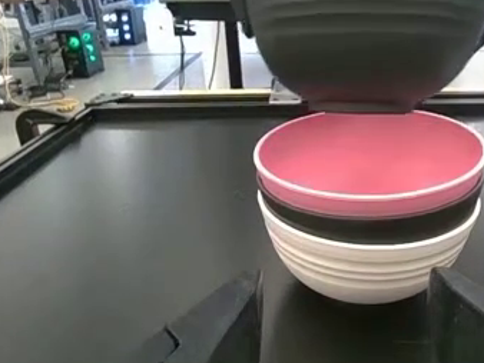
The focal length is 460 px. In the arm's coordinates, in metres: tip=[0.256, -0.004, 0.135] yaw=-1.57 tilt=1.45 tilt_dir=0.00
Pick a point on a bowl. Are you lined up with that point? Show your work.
Bowl: at (367, 22)
Where the gripper would land if it went straight down: below the picture
Error right in the picture: about 0.019 m
Error up in the picture: about 0.142 m
Picture right, in the arm's axes = (cos(yaw), sin(yaw)) = (cos(-1.57), sin(-1.57)) = (0.001, -1.000)
Picture up, in the arm's axes = (-sin(yaw), cos(yaw)) = (1.000, 0.001)
Move = error right * picture right + error up * picture up = 0.019 * (0.001, -1.000) + 0.142 * (1.000, 0.001) = (0.142, -0.019) m
Target = tip + move = (0.256, -0.004) + (0.142, -0.019) = (0.398, -0.023) m
Distance to move = sqrt(0.142^2 + (-0.019)^2) = 0.143 m
Lined up (within 0.02 m)? 0.143 >= 0.02, so no
